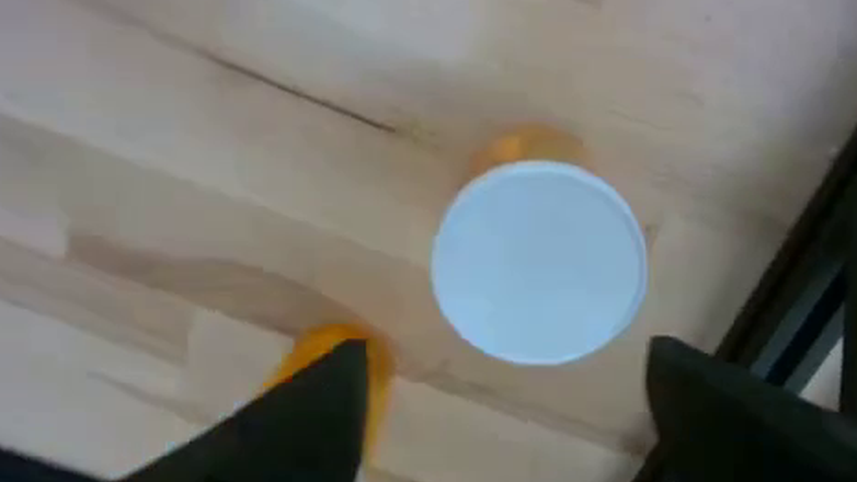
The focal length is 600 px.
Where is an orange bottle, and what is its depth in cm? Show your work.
Location: (537, 262)
Opposite edges: (470, 180), (605, 345)
Span in pixels = sqrt((605 - 470)**2 + (345 - 180)**2) = 213 px
Physical span ~ 4.7 cm
Depth = focal length * physical span / span in pixels = 600 * 4.7 / 213 = 13.2 cm
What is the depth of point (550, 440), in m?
0.23
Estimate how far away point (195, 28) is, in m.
0.18
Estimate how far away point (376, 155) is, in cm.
18.7
